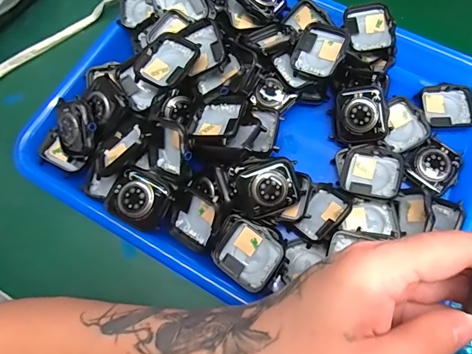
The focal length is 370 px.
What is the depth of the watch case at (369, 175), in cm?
28.1
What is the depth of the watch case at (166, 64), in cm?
27.6
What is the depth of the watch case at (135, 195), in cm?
26.1
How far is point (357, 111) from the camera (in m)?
0.28
